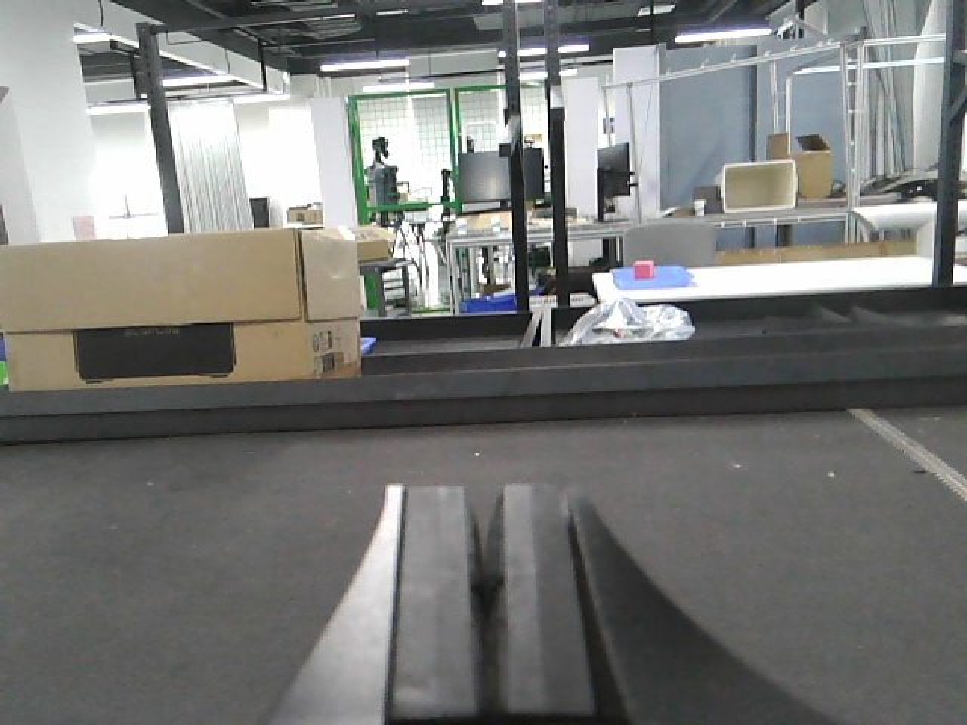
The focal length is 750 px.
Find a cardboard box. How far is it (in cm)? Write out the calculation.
Location: (233, 305)
Opposite edges: (175, 236), (183, 382)
Span in the image = √((183 - 175)² + (382 - 236)²) = 146 px
Physical span ≈ 21.1 cm
Depth = focal length × physical span / span in the image = 750 × 21.1 / 146 = 108.4 cm
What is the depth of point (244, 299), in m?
1.063
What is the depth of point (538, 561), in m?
0.094
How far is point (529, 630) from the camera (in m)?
0.083
